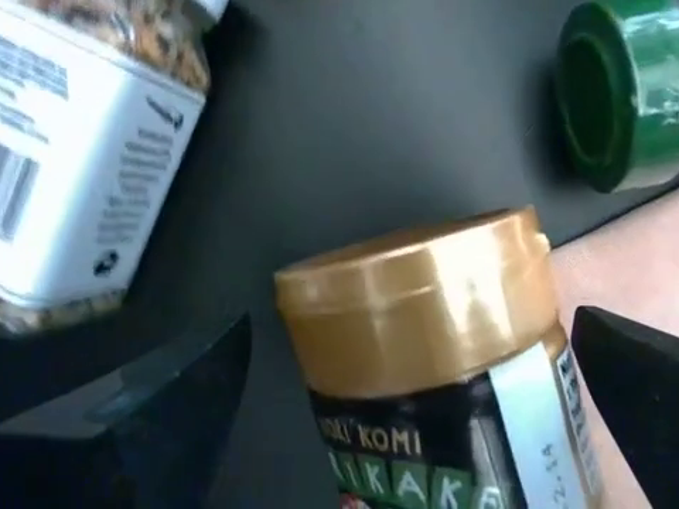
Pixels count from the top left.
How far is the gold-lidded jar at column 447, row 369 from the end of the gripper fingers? I estimate 1.2 in.
